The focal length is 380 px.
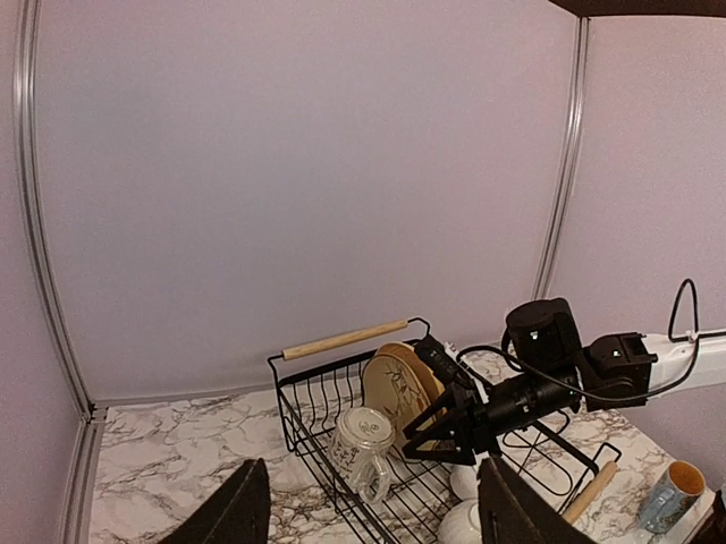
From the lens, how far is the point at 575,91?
82.4cm

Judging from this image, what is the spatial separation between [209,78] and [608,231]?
3.064 ft

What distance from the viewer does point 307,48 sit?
57.8 cm

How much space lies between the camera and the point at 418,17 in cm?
62.2

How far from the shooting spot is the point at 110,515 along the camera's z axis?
1.418 ft

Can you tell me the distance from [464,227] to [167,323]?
2.207 ft

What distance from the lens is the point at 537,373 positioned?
14.35 inches

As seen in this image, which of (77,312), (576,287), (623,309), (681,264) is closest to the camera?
(77,312)

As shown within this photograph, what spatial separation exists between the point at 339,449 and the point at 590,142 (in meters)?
0.920

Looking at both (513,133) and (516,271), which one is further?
(516,271)

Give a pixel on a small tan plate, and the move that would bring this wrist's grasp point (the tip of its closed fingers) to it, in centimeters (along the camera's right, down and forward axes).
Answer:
[397, 383], offset (4.5, 11.9, 53.0)

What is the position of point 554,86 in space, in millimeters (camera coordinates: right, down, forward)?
(463, -486, 804)

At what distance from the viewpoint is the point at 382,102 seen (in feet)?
2.203

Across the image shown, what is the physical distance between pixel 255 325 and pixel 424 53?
642 mm

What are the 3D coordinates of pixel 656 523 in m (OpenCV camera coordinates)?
(0.491, 0.417, 0.437)

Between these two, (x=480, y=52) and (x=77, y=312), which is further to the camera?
(x=480, y=52)

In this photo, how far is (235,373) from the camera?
2.544 feet

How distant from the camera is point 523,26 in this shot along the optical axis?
2.320 feet
